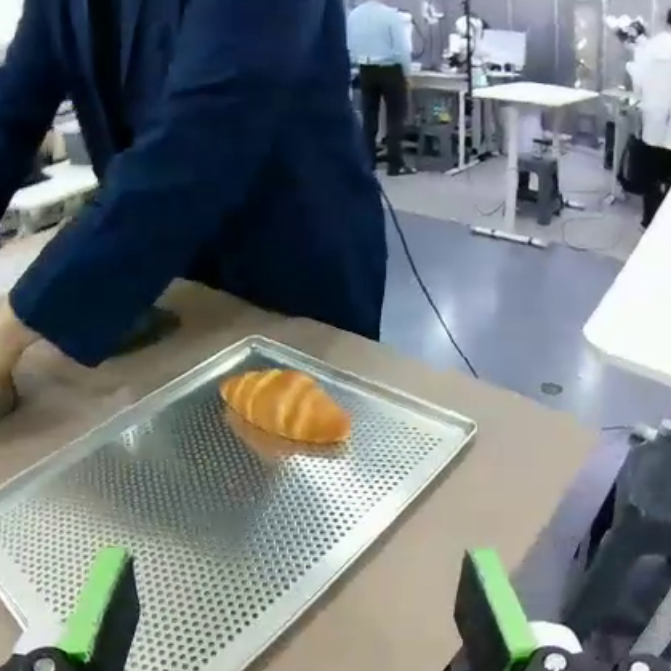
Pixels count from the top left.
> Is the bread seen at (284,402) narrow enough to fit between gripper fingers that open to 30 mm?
no
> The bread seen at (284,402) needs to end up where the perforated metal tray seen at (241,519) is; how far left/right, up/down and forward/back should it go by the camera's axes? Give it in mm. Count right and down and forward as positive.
-35, 96, -61
